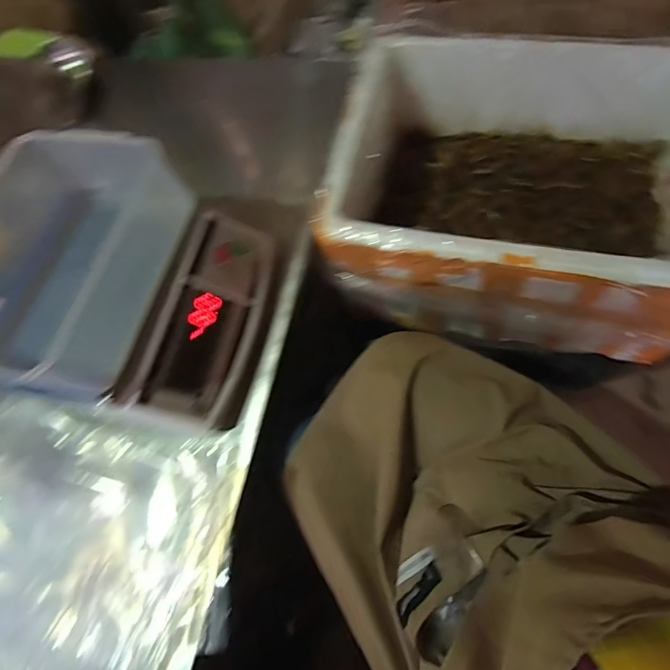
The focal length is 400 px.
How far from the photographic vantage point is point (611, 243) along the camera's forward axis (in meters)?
0.660

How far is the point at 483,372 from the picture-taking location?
489 millimetres

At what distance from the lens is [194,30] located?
1.131 meters

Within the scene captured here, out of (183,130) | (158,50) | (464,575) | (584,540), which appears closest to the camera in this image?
(584,540)

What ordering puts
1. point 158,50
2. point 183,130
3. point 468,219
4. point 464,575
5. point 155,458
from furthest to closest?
point 183,130 > point 158,50 > point 468,219 > point 155,458 > point 464,575

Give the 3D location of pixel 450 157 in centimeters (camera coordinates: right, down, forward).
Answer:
(24.2, -36.9, 80.4)

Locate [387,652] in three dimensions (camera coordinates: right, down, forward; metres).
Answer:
(0.056, 0.323, 0.421)

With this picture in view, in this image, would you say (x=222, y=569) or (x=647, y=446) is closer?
(x=222, y=569)

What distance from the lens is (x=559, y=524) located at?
378 millimetres

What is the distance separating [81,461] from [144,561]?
0.136 metres

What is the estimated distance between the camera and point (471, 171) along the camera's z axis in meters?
0.781

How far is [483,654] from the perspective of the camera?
0.798ft

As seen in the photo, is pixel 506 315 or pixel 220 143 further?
pixel 220 143

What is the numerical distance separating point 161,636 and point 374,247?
0.492m

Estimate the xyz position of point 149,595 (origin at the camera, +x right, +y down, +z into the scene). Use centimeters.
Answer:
(-19.0, 27.1, 45.5)

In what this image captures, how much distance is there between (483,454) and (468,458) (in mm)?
18

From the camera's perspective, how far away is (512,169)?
0.754m

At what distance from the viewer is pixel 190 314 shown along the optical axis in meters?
0.502

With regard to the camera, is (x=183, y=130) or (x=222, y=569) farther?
(x=183, y=130)

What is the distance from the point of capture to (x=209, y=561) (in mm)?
453

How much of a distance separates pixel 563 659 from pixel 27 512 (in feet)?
1.771

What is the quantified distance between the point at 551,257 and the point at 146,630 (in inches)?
24.73

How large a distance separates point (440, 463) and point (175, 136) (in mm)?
2031
